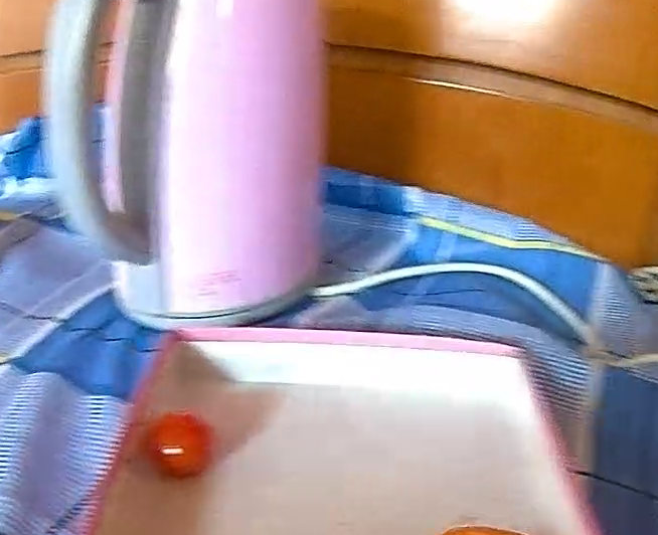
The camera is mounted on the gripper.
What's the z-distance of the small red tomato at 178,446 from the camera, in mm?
256 mm
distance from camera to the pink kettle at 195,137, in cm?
33.6 cm
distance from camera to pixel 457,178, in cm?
53.2 cm
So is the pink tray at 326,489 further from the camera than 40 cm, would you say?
No
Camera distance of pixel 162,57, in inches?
12.4 in
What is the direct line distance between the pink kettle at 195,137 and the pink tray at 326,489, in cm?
20.1 cm
